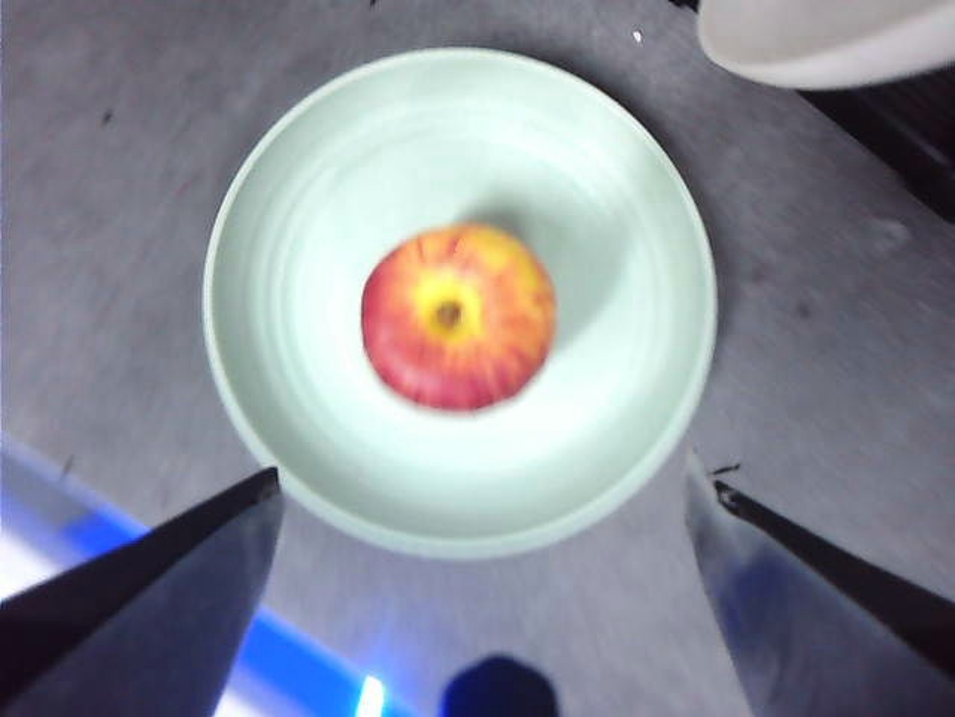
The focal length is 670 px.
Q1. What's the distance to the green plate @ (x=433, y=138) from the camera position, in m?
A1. ~0.276 m

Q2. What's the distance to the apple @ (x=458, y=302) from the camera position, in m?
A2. ~0.221 m

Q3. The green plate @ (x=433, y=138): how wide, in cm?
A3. ~20.0 cm

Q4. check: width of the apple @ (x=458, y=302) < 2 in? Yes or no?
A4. no

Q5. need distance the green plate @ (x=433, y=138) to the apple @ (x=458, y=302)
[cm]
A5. ~9.1 cm

